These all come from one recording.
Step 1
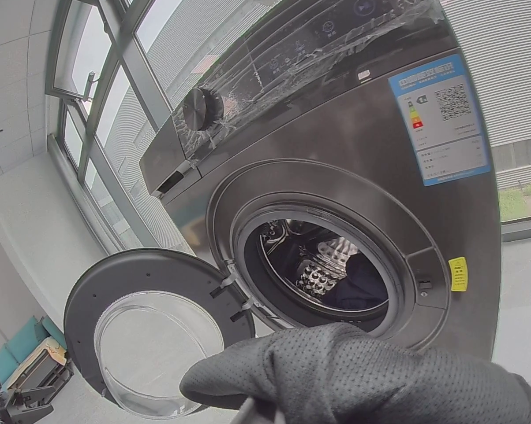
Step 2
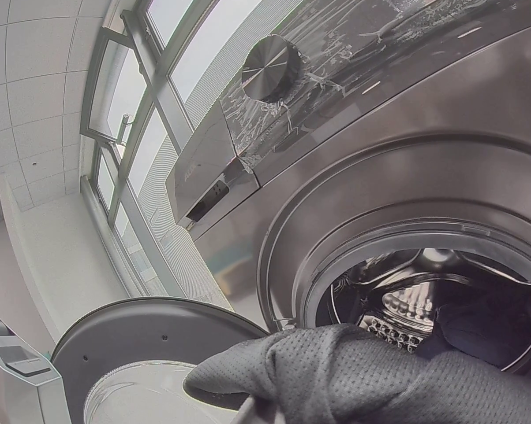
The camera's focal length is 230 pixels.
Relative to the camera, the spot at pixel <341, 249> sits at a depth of 0.209 meters.
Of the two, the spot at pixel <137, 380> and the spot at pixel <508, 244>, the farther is the spot at pixel <137, 380>.
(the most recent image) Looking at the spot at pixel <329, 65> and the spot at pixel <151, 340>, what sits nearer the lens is the spot at pixel <329, 65>.
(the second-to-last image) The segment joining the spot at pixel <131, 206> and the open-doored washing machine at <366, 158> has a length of 2.828 meters.
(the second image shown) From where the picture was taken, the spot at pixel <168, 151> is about 1.744 meters away.
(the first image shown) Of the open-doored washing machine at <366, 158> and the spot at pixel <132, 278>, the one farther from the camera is the spot at pixel <132, 278>.
